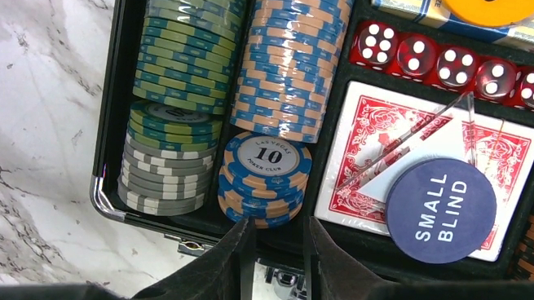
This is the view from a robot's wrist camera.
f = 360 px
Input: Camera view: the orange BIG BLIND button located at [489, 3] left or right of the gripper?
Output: right
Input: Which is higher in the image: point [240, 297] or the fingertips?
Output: the fingertips
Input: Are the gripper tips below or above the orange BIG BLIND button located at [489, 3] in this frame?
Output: below
